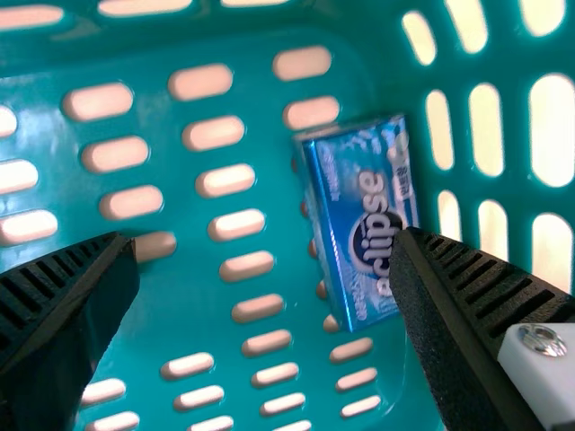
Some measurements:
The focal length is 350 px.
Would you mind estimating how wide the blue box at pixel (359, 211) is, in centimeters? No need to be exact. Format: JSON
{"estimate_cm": 4}

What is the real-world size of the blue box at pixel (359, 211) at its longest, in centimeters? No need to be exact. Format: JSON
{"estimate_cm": 8}

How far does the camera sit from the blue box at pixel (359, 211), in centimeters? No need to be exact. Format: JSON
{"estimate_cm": 13}

